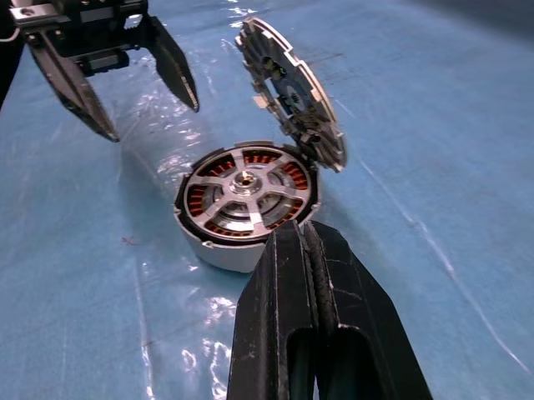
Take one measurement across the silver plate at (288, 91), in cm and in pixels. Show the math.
Physical span ~ 8.3 cm
Edge pixels: (239, 33), (346, 159)
Span in the image = sqrt((346 - 239)**2 + (159 - 33)**2) = 165 px
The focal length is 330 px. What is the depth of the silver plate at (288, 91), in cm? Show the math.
Distance = focal length * physical span / span in the image = 330 * 8.3 / 165 = 16.6 cm
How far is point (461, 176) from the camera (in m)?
0.229
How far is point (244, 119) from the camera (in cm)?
30.7
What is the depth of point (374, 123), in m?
0.281
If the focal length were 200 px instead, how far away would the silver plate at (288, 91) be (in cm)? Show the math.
Distance = focal length * physical span / span in the image = 200 * 8.3 / 165 = 10.1 cm
